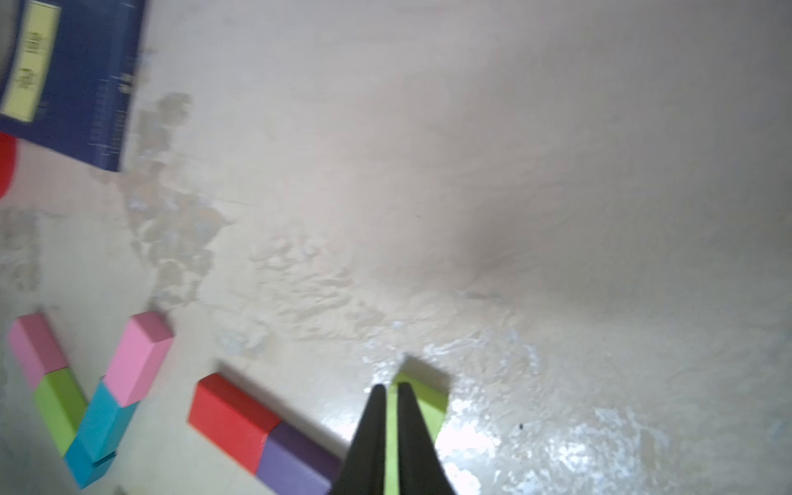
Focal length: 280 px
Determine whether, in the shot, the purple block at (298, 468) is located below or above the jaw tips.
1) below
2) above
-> 1)
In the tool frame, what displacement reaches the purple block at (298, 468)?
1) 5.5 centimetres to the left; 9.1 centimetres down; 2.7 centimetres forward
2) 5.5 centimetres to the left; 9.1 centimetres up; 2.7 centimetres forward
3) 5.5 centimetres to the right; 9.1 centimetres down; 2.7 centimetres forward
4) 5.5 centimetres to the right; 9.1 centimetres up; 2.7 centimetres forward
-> 1)
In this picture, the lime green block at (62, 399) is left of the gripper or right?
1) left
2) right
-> 1)
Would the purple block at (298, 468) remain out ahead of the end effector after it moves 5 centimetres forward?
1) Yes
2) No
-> 2)
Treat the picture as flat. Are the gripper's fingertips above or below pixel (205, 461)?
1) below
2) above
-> 2)
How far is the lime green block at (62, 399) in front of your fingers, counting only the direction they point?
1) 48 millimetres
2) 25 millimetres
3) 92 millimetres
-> 3)
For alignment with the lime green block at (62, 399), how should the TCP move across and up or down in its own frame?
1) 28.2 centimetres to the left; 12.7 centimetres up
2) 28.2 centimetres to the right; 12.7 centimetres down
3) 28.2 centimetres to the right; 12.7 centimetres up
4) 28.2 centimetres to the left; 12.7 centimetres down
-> 4)
